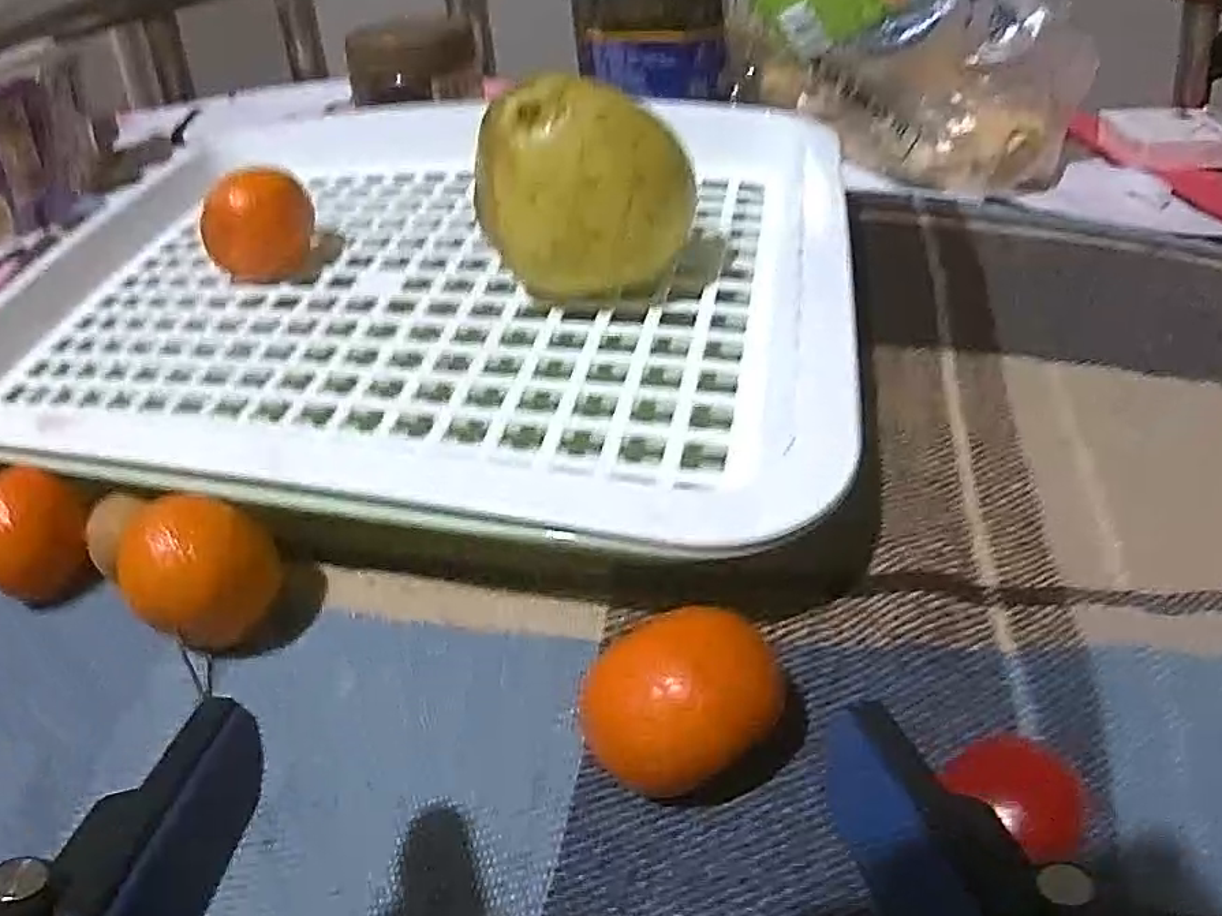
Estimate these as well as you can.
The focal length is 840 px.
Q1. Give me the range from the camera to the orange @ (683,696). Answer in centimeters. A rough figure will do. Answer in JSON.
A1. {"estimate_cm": 14}

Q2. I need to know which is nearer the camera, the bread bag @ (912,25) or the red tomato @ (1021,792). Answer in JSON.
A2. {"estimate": "red tomato"}

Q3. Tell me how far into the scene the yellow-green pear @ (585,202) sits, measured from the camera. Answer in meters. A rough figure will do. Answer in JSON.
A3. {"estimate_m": 0.23}

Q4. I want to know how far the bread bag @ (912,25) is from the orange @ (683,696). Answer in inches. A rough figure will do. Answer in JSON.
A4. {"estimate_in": 13}

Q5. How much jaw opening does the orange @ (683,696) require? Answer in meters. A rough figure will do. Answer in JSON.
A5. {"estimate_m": 0.04}

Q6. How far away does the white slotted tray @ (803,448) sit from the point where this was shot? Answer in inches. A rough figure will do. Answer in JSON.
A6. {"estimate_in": 7}

